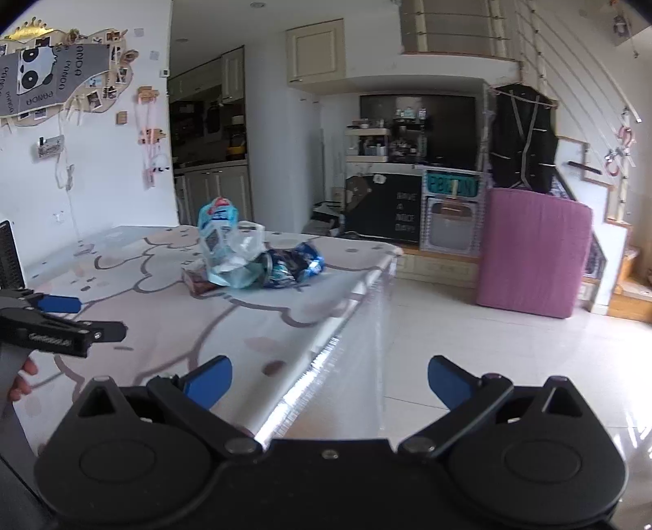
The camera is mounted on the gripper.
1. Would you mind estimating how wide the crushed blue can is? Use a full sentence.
A grasp on the crushed blue can requires a jaw opening of about 9.9 centimetres.
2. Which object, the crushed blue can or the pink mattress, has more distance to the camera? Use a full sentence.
Depth comparison of the crushed blue can and the pink mattress: the farther is the pink mattress.
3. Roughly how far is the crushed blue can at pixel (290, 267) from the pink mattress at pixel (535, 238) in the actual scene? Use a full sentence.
Between the crushed blue can at pixel (290, 267) and the pink mattress at pixel (535, 238), the distance is 166.2 centimetres.
